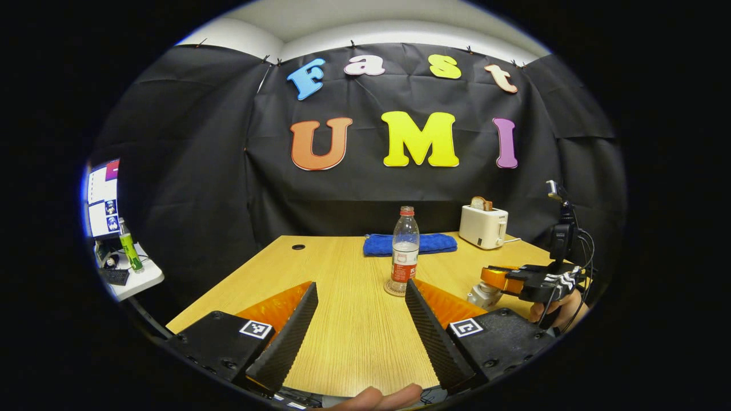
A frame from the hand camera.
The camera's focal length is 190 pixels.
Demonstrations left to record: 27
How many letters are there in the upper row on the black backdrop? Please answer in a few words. Four letters
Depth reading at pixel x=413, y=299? 12 centimetres
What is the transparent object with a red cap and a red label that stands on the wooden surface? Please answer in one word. Bottle
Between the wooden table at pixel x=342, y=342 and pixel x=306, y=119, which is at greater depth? pixel x=306, y=119
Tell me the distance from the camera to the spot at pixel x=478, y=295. 25 centimetres
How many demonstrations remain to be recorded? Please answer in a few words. 27 demonstrations
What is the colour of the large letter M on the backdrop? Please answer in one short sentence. The large letter M is yellow.
